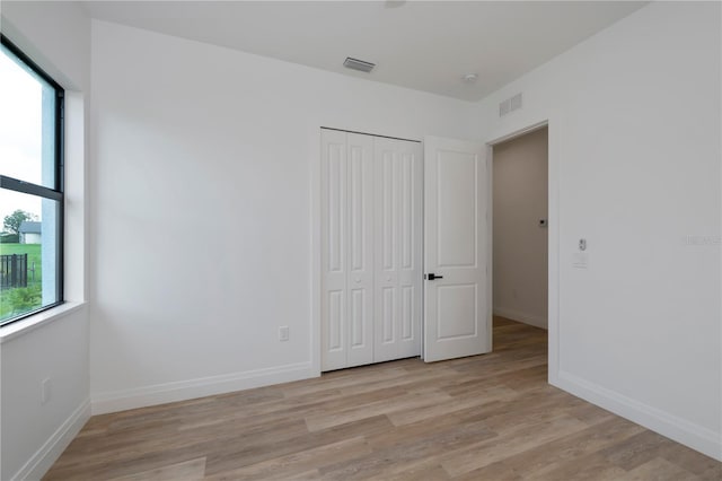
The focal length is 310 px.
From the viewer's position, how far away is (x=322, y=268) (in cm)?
298

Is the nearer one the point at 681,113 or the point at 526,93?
the point at 681,113

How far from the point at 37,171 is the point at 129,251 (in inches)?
28.4

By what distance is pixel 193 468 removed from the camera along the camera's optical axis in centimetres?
175

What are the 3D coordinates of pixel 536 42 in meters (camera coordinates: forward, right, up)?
(2.55, 1.43, 1.62)

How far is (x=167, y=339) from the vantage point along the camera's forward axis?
248 centimetres

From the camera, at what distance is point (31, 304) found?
1.84 meters

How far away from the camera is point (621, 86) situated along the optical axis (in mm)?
2295

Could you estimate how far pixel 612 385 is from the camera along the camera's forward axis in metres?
2.35

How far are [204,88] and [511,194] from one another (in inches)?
180

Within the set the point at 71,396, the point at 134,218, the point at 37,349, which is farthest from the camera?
the point at 134,218

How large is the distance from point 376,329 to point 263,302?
1.16 meters

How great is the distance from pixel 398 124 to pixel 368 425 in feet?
9.00

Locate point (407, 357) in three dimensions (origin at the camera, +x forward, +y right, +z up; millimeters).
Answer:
(3354, 502, -1252)

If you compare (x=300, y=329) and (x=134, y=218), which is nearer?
(x=134, y=218)

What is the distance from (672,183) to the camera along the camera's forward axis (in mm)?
2021

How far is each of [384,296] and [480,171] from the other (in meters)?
1.75

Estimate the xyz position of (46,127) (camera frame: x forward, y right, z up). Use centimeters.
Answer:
(202, -203, 73)

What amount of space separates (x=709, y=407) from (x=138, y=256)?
12.8 ft

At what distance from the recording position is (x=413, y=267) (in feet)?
11.0

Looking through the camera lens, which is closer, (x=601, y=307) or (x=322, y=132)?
(x=601, y=307)

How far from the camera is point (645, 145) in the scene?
2156mm

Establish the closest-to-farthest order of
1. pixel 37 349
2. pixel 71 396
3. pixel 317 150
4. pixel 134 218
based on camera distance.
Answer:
1. pixel 37 349
2. pixel 71 396
3. pixel 134 218
4. pixel 317 150
